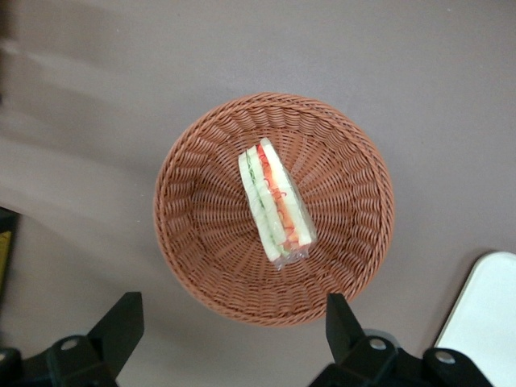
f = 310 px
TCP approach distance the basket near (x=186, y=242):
25 centimeters.
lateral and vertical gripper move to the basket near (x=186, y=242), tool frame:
Left 9 centimeters, then down 5 centimeters.
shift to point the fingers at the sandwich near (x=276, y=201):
Right 3 centimeters, then up 2 centimeters.
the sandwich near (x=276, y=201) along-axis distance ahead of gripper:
17 centimeters.
